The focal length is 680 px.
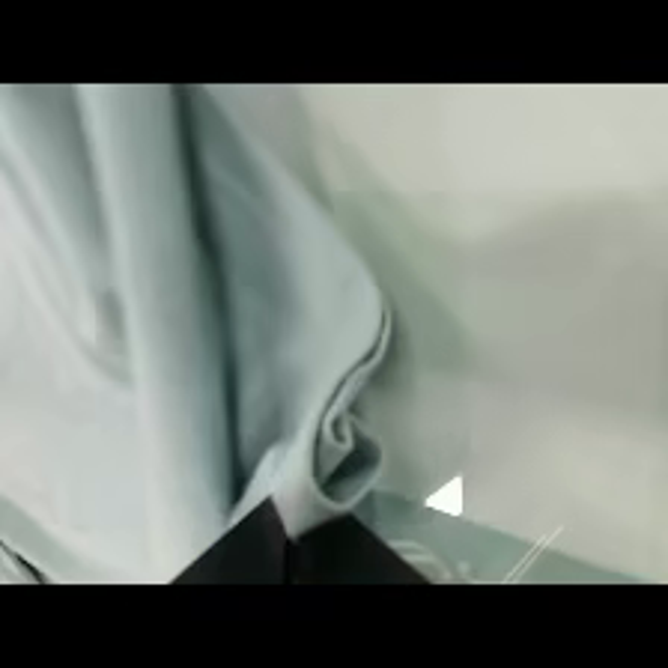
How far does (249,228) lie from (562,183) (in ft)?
0.288

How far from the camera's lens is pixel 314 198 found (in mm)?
169

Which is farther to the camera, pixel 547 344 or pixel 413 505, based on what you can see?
pixel 413 505

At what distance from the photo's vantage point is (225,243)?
19.6cm

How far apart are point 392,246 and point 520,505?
0.070 meters

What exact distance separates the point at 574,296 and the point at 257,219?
8.6cm

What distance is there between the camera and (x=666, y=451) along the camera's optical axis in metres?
0.135

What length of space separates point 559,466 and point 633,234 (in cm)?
5.7

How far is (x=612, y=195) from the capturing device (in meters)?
0.118

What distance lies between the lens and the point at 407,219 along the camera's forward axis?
0.150 m

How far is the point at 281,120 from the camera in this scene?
6.61 inches

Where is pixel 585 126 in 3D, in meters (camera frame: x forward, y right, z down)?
(0.118, 0.051, -0.042)

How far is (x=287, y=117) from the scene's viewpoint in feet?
0.544

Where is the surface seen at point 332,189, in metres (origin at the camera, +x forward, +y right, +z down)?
(0.164, 0.010, -0.044)

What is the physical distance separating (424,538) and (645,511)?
66mm

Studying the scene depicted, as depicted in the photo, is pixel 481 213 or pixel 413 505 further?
pixel 413 505

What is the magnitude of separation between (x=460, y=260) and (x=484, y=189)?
0.017m

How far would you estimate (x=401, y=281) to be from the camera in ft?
0.525

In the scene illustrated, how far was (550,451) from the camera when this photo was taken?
153mm

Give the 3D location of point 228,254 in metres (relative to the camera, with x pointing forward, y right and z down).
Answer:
(0.197, -0.018, -0.034)

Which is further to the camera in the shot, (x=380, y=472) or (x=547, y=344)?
(x=380, y=472)
